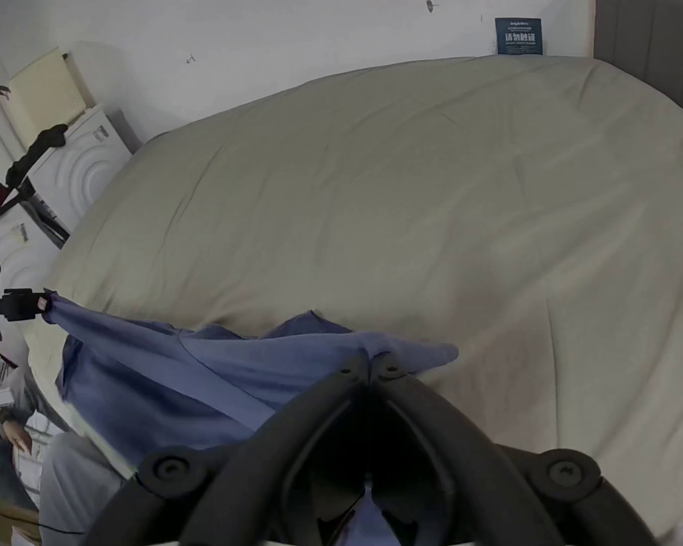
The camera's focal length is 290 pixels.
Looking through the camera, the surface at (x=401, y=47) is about 75.6 cm away.
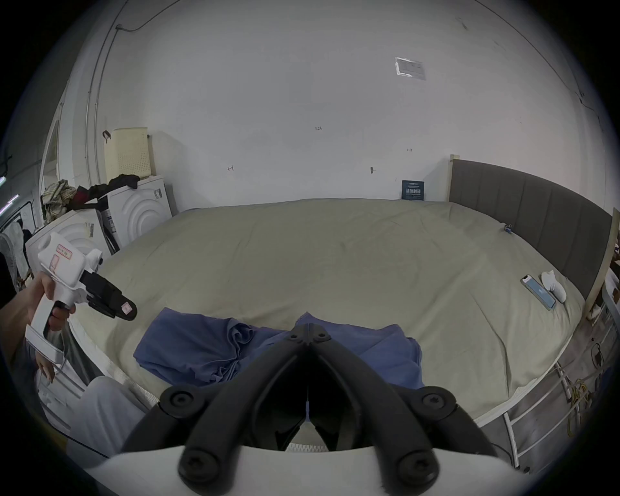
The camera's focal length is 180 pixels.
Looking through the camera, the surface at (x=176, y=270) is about 46.2 cm away.
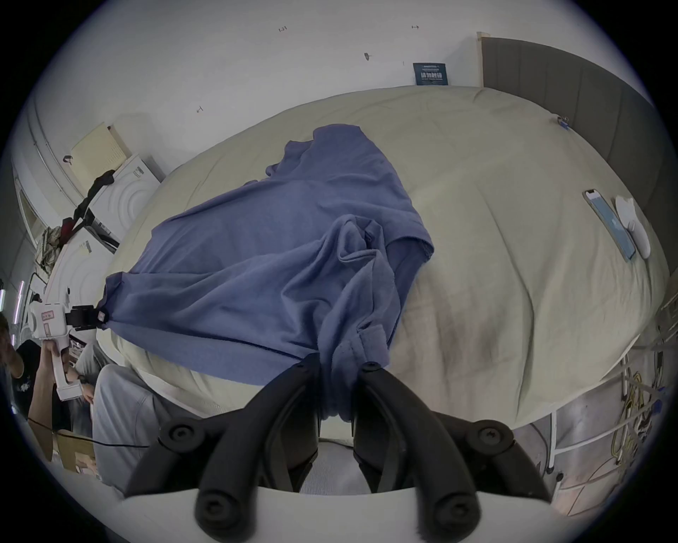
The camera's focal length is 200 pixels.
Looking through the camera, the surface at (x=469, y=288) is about 14.9 cm away.
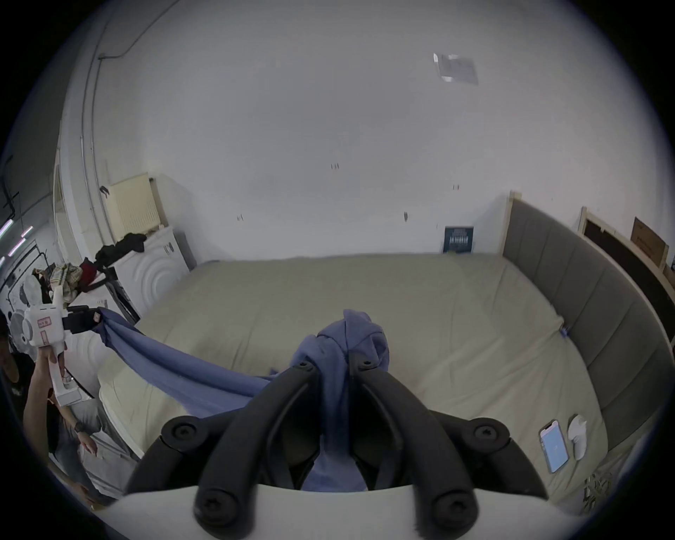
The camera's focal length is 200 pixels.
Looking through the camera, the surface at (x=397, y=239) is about 104.7 cm away.
